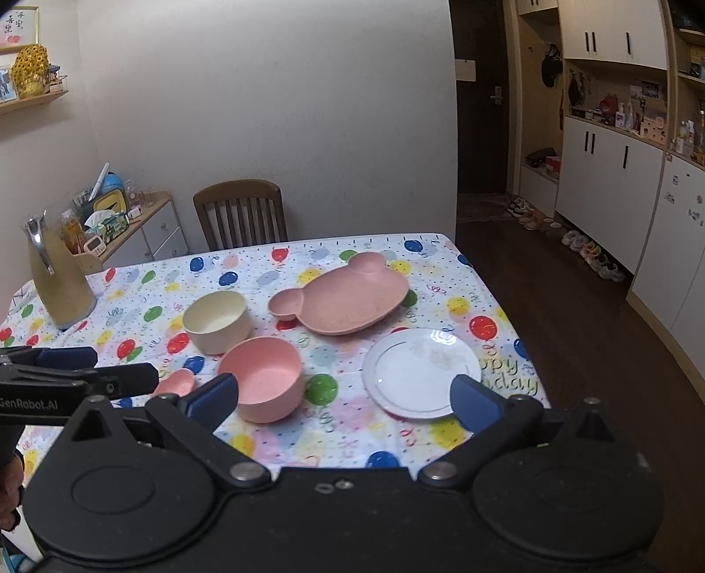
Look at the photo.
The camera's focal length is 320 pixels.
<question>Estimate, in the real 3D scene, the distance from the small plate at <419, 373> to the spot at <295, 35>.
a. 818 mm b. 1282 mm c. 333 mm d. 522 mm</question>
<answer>b. 1282 mm</answer>
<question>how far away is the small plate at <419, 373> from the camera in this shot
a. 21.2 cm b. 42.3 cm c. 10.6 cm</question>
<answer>b. 42.3 cm</answer>
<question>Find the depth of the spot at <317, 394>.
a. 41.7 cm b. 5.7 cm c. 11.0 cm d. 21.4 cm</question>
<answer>a. 41.7 cm</answer>
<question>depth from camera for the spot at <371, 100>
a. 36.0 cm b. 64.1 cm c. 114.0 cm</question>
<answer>c. 114.0 cm</answer>
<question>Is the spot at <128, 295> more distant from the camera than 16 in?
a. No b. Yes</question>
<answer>b. Yes</answer>
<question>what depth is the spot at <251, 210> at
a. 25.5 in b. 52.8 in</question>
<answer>b. 52.8 in</answer>
